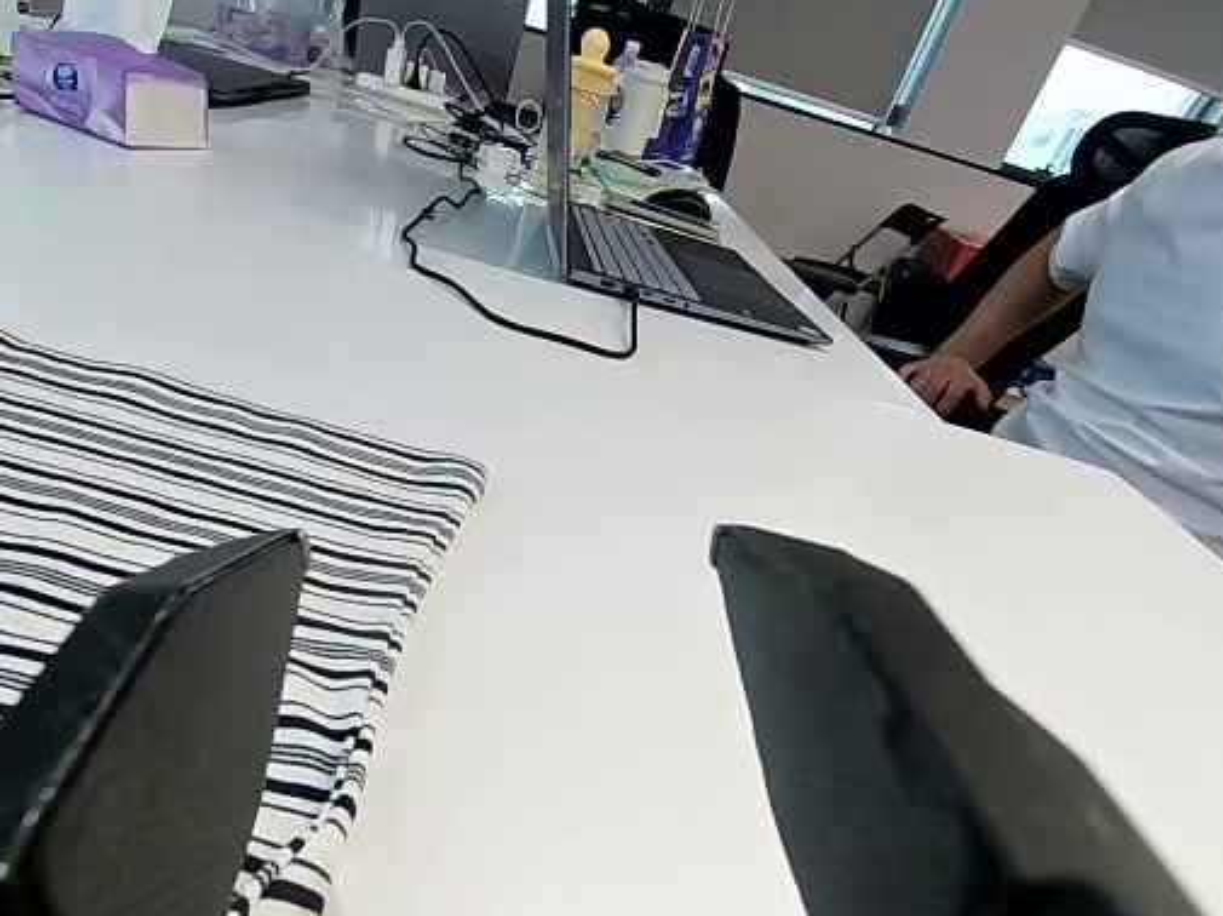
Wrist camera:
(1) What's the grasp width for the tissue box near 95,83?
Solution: 7.7 cm
